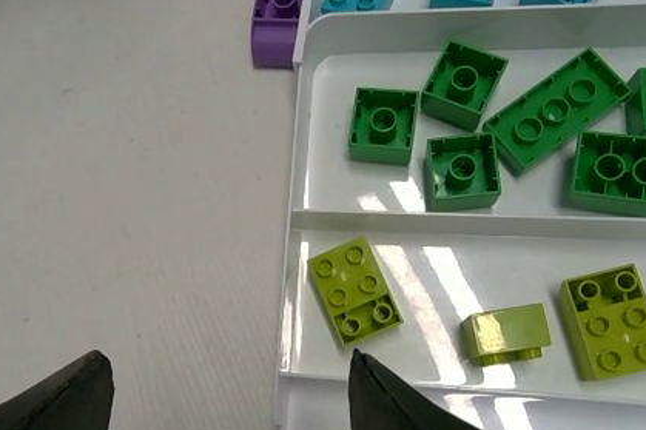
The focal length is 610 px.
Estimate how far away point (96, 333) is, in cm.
34.4
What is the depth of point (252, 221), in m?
0.336
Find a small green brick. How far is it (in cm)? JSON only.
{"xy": [464, 76], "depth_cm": 30.3}
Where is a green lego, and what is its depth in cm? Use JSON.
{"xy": [349, 279], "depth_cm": 29.7}
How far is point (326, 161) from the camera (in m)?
0.329
